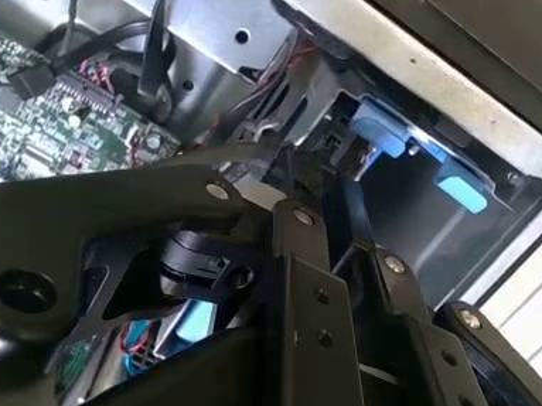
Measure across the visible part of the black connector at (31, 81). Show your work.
Real size ≈ 2.0 cm
Edges: (12, 89), (53, 73)
Size in pixels = √((53 - 12)² + (89 - 73)²) = 44 px
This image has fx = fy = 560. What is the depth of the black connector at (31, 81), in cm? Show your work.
Depth = focal length · real size / size in pixels = 560 · 2.0 / 44 = 25.5 cm
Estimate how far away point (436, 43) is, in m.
0.138
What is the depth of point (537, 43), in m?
0.138
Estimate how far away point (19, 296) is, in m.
0.068
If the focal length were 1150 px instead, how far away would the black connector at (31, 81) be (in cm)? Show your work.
Depth = focal length · real size / size in pixels = 1150 · 2.0 / 44 = 52.3 cm
